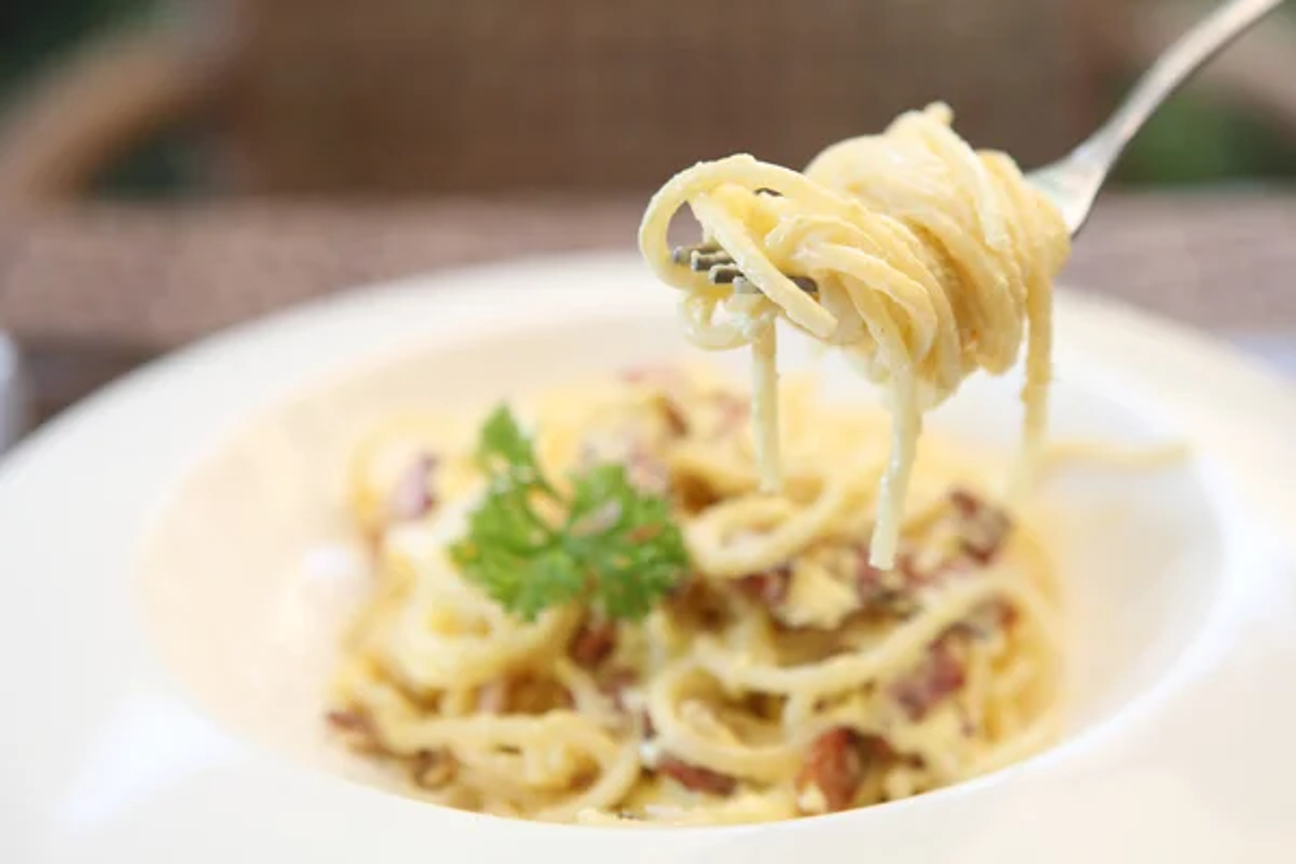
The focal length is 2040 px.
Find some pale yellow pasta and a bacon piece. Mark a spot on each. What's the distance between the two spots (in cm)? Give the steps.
Pale yellow pasta: at (713, 646), depth ~ 35.0 cm
Bacon piece: at (834, 767), depth ~ 33.3 cm
Offset in the image plane ~ 2.6 cm
Depth offset = 35.0 - 33.3 = 1.7 cm
Distance = sqrt(offset in the image plane**2 + depth offset**2) = sqrt(2.6**2 + 1.7**2) = 3.1 cm
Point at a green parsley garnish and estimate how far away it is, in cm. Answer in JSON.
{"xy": [564, 534], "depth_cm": 35.4}
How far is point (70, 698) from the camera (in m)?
0.32
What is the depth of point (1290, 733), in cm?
29.5
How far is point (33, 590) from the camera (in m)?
0.34
